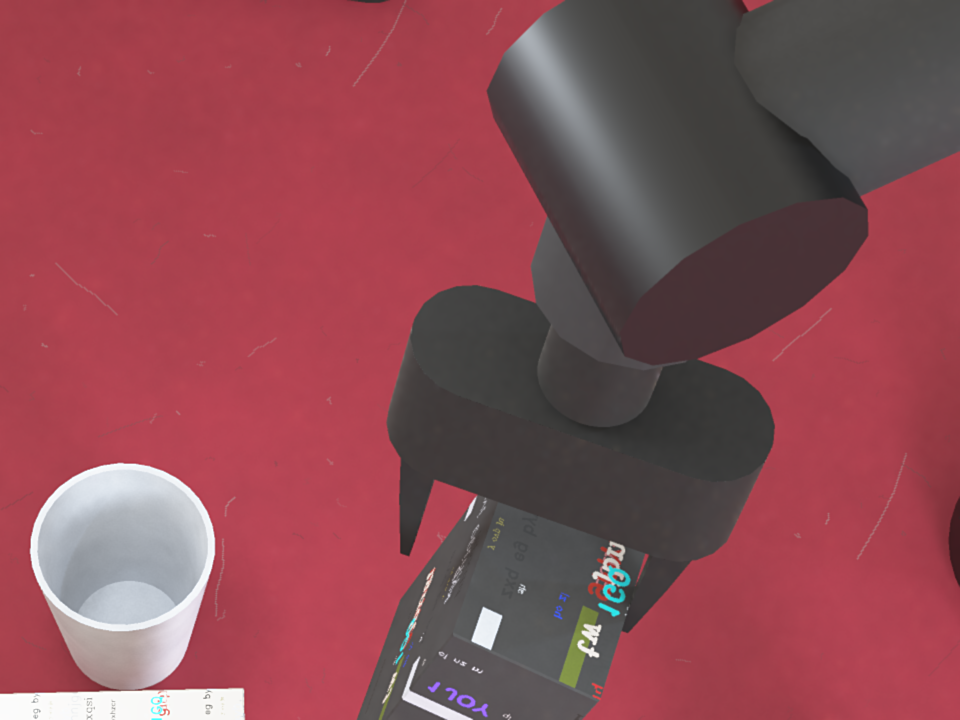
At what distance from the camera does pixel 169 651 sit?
147.6 cm

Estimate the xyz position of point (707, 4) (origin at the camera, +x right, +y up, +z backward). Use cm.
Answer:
(7.4, 11.5, -101.5)

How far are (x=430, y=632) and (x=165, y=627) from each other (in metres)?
0.213

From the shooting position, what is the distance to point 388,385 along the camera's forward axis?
160.1 centimetres

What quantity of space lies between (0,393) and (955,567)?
19.17 inches

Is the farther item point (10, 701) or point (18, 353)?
point (18, 353)

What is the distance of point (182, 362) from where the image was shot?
1.598 m

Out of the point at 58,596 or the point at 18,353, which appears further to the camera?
the point at 18,353

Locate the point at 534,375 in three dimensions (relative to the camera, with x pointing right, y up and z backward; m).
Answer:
(0.020, -0.006, -1.135)

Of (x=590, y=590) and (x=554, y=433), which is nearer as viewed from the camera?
(x=554, y=433)

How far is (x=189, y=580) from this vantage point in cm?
149.6

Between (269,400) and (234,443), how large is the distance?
3.0 cm

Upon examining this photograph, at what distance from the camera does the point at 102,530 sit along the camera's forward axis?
1.492m

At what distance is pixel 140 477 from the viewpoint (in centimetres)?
145.8

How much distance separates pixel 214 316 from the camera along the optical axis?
63.46 inches

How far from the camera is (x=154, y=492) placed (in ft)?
4.809

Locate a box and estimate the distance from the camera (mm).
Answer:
(505,623), 1215 mm

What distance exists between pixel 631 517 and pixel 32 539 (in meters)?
0.383
